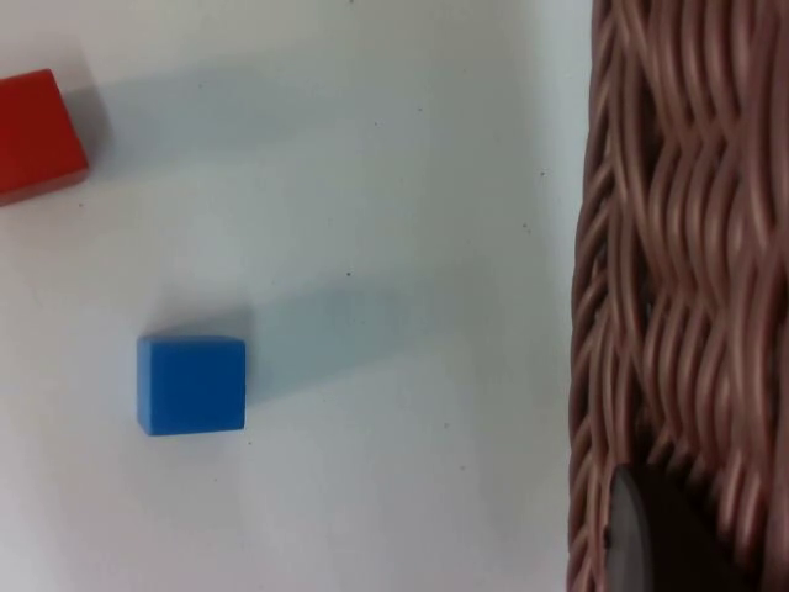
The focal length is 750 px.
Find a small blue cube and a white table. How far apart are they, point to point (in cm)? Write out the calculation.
Small blue cube: pixel (191, 386), depth ≈ 23.1 cm
White table: pixel (395, 185), depth ≈ 29.3 cm
Difference in the image plane ≈ 9.4 cm
Depth difference = 29.3 - 23.1 = 6.2 cm
Total distance = sqrt(difference in the image plane^2 + depth difference^2) = sqrt(9.4^2 + 6.2^2) = 11.3 cm
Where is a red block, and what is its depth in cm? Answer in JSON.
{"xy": [37, 135], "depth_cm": 21.3}
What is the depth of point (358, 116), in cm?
28.6
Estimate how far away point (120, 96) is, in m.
0.250
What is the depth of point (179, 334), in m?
0.257
